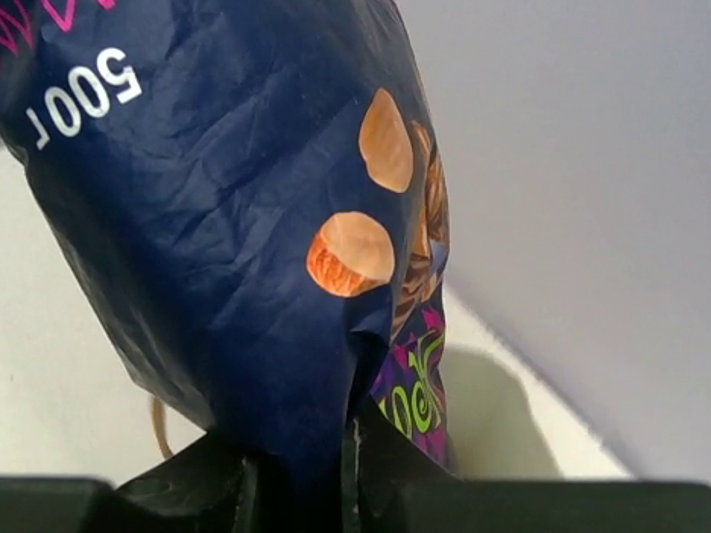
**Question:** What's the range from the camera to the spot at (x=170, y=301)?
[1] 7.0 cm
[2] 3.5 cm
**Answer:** [1]

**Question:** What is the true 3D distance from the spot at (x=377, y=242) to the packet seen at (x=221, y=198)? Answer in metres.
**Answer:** 0.023 m

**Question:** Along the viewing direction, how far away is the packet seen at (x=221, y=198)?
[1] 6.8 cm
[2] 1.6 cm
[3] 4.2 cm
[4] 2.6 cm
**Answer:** [1]

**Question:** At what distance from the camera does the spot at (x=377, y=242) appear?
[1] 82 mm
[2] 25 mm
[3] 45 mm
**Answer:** [1]

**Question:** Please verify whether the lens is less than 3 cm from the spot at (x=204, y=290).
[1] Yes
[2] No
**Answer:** [2]

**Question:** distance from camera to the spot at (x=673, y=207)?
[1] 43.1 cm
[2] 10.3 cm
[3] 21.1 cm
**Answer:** [1]

